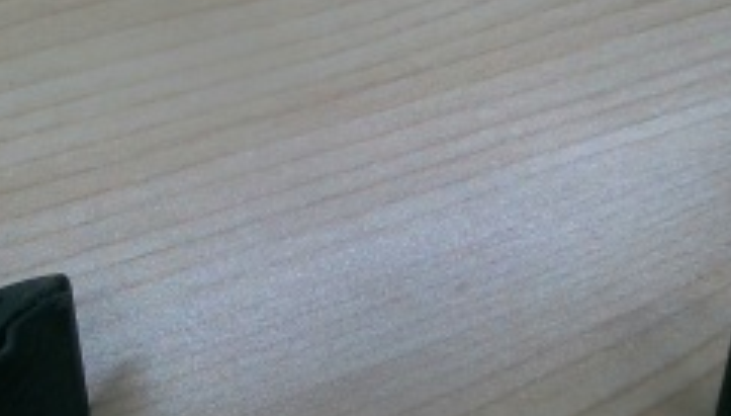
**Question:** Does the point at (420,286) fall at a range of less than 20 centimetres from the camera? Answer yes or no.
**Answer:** yes

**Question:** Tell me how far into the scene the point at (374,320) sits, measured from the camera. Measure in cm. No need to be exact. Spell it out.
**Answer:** ten centimetres

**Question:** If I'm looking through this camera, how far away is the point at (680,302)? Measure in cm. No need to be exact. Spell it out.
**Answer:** eleven centimetres

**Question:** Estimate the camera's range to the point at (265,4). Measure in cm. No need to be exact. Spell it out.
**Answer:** fourteen centimetres

